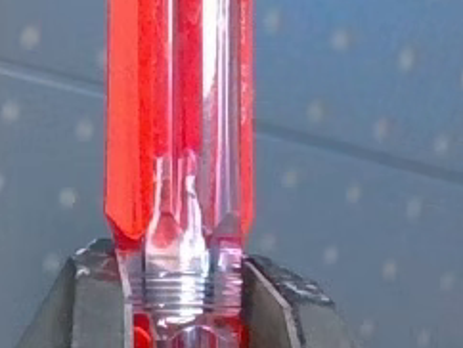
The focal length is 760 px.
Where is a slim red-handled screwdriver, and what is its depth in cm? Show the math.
Pixel: (176, 62)
Endpoints: (106, 166), (251, 166)
Size in the image = 251 - 106 = 145 px
True size ~ 2.2 cm
Distance from the camera = focal length * true size / size in the image = 760 * 2.2 / 145 = 11.5 cm
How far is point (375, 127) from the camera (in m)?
0.25
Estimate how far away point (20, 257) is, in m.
0.25
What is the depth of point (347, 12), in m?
0.23
